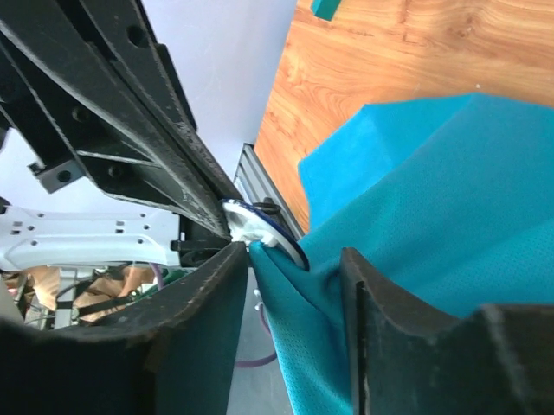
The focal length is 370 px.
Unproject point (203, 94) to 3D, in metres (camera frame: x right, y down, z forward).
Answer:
(-0.136, -0.212, 0.710)

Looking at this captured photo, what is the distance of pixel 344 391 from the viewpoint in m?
0.119

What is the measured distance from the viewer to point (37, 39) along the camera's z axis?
13.1 cm

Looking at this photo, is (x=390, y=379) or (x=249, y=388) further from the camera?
(x=249, y=388)

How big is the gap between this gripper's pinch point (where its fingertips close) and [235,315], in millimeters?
34

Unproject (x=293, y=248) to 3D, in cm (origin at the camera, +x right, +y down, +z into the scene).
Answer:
(0.7, 1.5, 13.9)

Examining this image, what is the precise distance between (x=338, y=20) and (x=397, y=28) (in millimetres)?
139

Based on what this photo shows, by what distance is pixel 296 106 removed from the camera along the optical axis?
1.865 feet

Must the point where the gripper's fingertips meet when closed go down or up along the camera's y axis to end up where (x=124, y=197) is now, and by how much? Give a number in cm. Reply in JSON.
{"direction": "up", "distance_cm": 2.2}

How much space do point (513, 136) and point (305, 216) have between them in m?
0.307

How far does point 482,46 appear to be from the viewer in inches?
10.37

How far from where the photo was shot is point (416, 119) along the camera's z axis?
0.314 metres

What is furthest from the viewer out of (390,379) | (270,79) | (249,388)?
(270,79)

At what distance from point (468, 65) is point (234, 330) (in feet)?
0.867

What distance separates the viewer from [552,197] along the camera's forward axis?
191 mm

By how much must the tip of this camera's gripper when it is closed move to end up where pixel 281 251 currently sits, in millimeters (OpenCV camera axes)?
(-5, -1, -8)

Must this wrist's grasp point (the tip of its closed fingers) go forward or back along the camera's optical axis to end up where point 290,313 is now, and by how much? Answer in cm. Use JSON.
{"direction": "back", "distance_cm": 2.1}

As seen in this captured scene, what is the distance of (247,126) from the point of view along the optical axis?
0.767 meters

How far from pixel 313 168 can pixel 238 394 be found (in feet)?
1.380

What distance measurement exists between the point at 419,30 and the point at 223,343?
0.330m

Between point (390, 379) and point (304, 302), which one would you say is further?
point (304, 302)

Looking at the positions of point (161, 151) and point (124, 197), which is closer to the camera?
point (161, 151)

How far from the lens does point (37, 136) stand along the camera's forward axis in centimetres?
17.0

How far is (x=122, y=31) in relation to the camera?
0.469ft

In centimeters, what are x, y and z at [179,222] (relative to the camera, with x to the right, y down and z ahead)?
(-11.9, 1.9, 47.1)

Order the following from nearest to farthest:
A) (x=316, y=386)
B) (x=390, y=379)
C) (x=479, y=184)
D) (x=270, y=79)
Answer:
(x=390, y=379), (x=316, y=386), (x=479, y=184), (x=270, y=79)

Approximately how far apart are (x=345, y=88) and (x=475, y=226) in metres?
0.281
